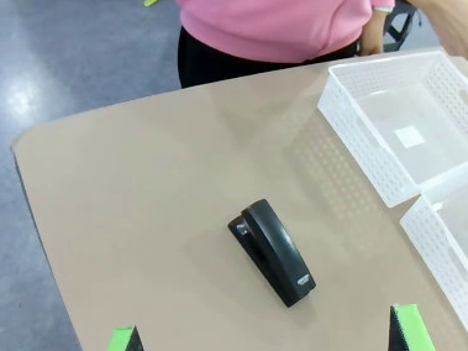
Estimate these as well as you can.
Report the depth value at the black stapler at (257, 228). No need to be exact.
19 inches.
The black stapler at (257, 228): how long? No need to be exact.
4 inches.
